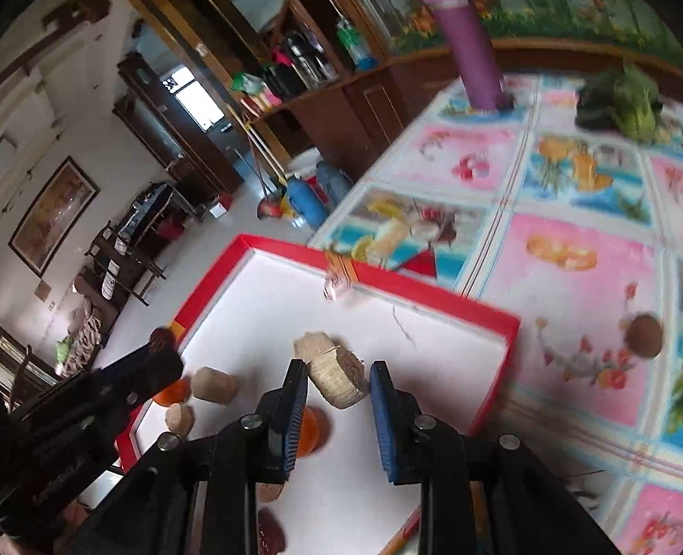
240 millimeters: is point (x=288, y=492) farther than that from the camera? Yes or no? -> No
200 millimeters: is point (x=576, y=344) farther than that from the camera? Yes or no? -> No
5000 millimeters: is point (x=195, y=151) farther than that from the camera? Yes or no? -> No
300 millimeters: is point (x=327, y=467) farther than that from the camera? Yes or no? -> No
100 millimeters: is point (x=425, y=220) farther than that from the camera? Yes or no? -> Yes
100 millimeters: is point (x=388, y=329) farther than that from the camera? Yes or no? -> Yes
